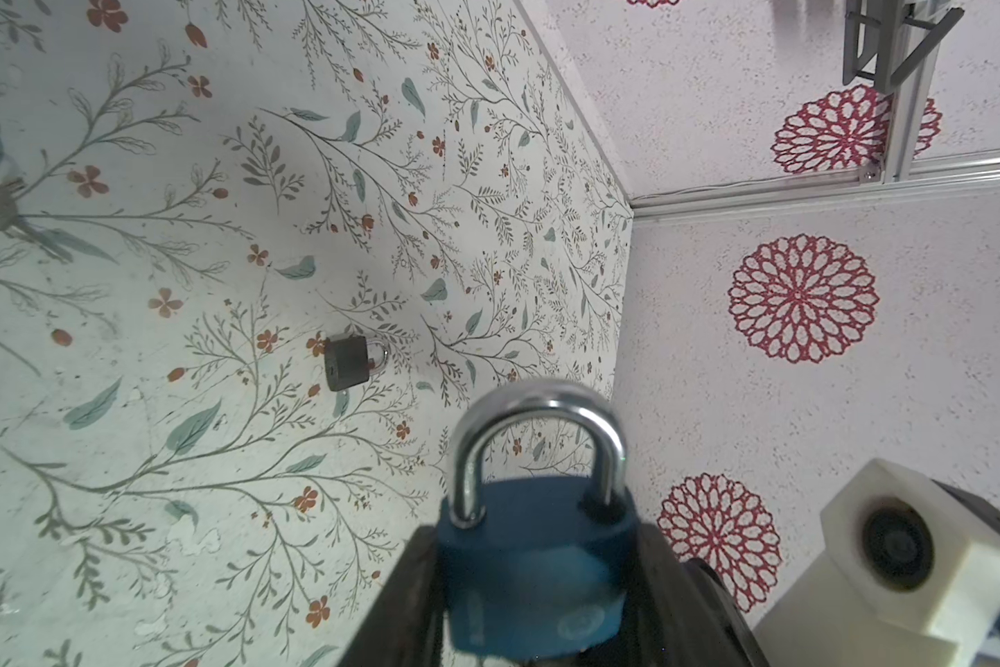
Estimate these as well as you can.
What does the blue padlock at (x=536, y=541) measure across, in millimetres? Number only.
37
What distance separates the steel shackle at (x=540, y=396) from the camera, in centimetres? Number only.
8.1
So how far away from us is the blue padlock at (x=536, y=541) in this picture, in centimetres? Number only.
8.1
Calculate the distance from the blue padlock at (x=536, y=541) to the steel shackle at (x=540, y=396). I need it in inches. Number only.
0.9
